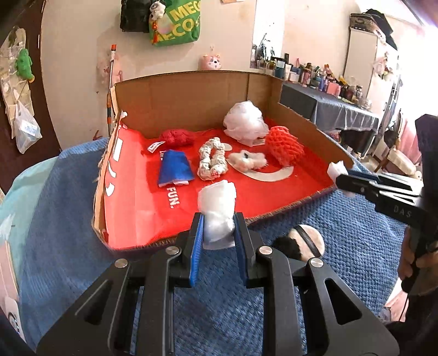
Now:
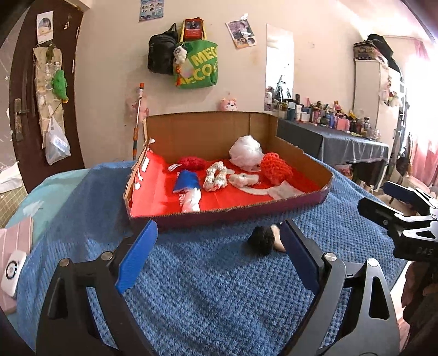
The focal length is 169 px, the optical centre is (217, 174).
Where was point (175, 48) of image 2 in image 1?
[152, 4]
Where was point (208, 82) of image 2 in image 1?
[189, 38]
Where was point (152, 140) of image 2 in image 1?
[124, 113]
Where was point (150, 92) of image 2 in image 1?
[123, 53]
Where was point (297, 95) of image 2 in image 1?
[286, 54]
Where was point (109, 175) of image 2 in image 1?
[77, 166]
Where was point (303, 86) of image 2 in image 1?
[294, 46]
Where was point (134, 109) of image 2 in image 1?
[106, 74]
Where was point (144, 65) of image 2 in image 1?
[116, 25]
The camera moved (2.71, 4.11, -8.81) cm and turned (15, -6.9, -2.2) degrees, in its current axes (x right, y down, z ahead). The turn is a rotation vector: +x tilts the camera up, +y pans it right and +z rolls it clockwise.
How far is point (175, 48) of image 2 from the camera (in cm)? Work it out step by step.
Same point in image 1: (152, 4)
Lens distortion: too large to triangulate
Depth ~ 89.4 cm
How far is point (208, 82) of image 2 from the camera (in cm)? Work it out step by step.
Same point in image 1: (189, 38)
Lens distortion: too large to triangulate
Depth ~ 110.7 cm
